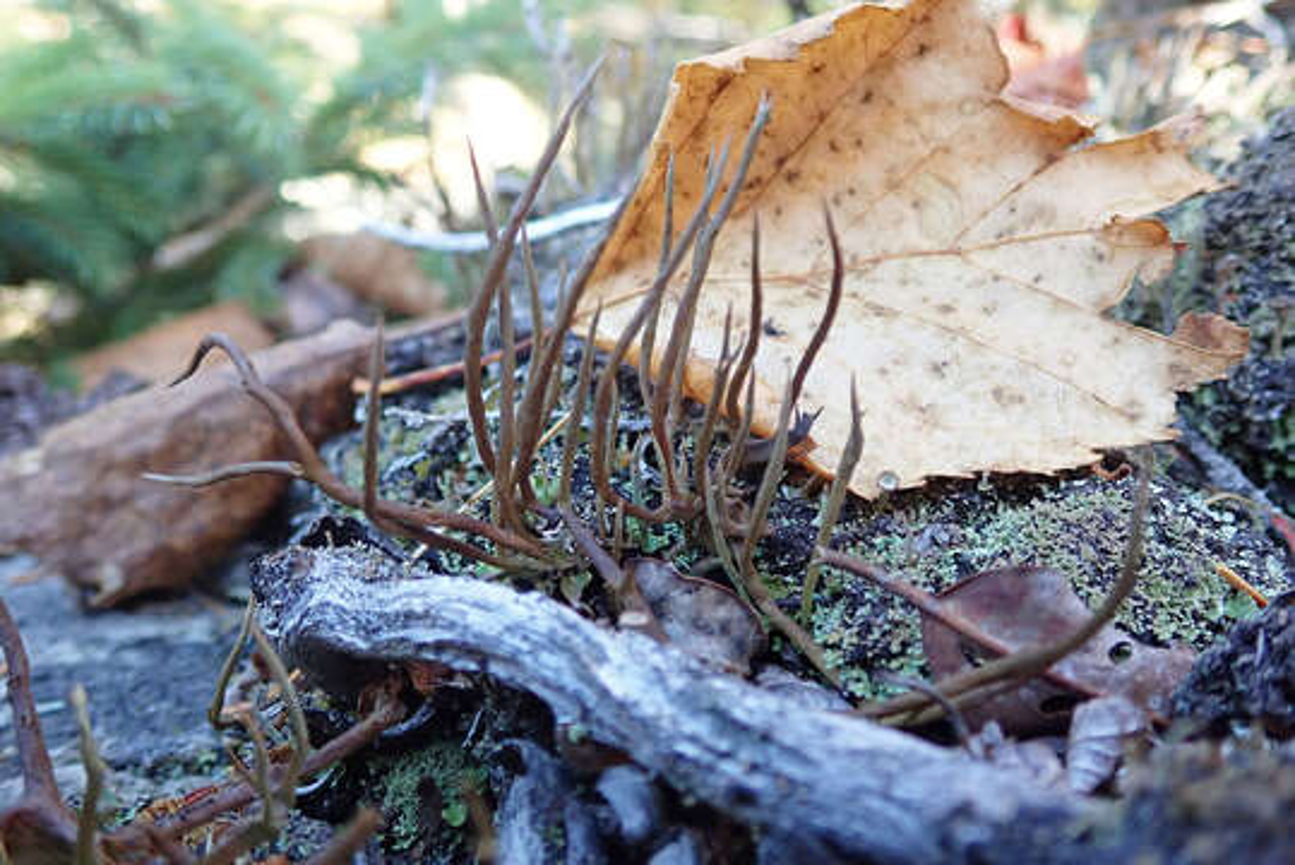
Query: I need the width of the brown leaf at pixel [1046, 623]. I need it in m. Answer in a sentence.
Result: Width-wise, the brown leaf at pixel [1046, 623] comes in at 0.013 m.
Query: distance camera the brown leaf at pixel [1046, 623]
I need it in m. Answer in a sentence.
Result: From where the picture was taken, the brown leaf at pixel [1046, 623] is about 0.107 m away.
